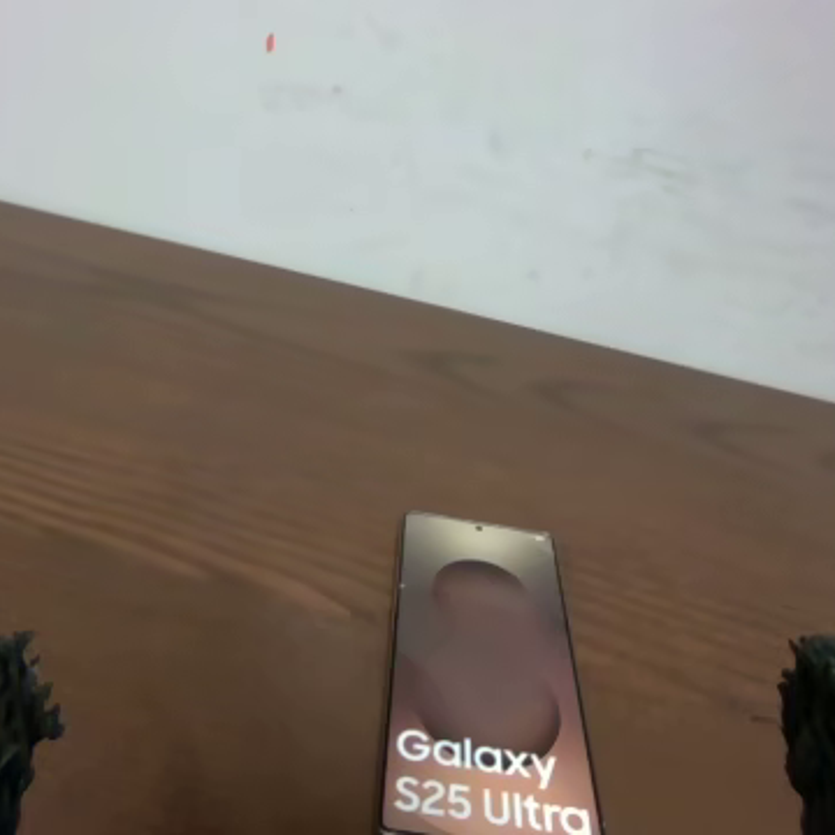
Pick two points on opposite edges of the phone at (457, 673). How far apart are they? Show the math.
True size ≈ 7.5 cm
Endpoints: (390, 673), (574, 673)
Size in pixels = 574 − 390 = 184 px
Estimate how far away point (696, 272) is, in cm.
57.4
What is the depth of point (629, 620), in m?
0.35
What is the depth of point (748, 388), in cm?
59.8
